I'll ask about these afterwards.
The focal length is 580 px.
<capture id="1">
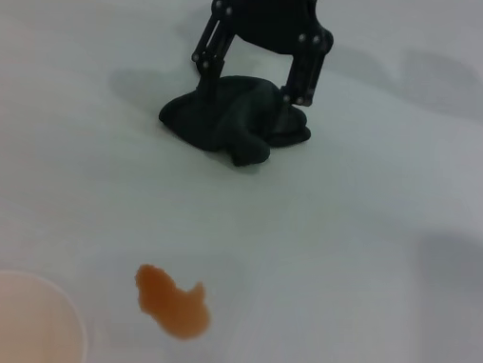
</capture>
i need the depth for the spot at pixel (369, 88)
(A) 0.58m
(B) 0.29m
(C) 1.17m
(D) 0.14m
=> (A) 0.58m
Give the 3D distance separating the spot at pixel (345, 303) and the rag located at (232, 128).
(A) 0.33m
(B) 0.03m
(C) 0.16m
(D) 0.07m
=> (C) 0.16m
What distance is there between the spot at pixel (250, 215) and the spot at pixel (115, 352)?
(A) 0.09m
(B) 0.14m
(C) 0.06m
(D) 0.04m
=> (B) 0.14m
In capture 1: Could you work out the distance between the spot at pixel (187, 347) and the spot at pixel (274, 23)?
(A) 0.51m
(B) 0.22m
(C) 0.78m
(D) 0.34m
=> (B) 0.22m
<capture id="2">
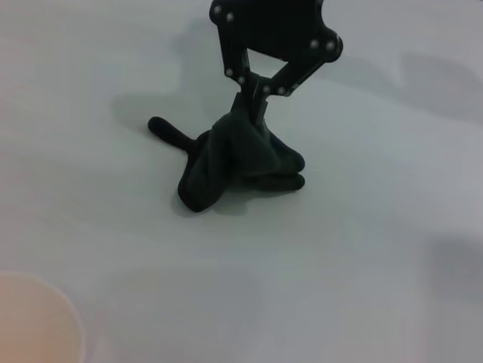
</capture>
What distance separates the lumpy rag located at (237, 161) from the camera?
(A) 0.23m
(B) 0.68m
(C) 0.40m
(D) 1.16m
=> (C) 0.40m
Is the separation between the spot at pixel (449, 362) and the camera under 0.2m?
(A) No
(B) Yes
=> (A) No
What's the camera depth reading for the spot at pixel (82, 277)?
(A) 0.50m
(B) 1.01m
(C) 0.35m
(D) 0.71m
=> (C) 0.35m
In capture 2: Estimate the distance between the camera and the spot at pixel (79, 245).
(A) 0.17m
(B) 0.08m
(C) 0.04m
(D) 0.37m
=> (D) 0.37m
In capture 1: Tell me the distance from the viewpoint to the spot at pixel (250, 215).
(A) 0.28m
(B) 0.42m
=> (B) 0.42m
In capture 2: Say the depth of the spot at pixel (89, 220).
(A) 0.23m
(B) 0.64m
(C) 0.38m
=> (C) 0.38m
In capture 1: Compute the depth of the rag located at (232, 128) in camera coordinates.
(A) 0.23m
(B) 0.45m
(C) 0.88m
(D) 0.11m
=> (B) 0.45m
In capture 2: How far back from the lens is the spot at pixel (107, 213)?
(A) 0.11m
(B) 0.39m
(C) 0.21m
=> (B) 0.39m
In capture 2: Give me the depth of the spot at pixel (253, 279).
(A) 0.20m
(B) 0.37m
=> (B) 0.37m
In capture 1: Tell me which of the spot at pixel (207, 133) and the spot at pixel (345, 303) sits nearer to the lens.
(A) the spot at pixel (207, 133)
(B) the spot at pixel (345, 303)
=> (B) the spot at pixel (345, 303)
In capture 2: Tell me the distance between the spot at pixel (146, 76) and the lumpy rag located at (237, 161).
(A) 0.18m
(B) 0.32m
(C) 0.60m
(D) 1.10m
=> (A) 0.18m
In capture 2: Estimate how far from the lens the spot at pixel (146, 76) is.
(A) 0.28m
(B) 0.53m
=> (B) 0.53m
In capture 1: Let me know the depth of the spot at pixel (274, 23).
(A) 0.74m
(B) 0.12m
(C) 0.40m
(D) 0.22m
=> (C) 0.40m
